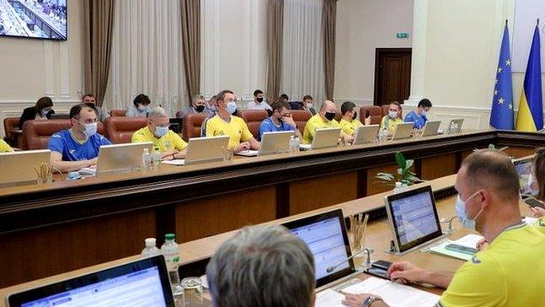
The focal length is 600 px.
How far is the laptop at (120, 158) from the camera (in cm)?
359.6
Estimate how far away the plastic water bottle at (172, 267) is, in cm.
194.9
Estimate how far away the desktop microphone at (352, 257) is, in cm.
221.0
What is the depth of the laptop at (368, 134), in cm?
569.1
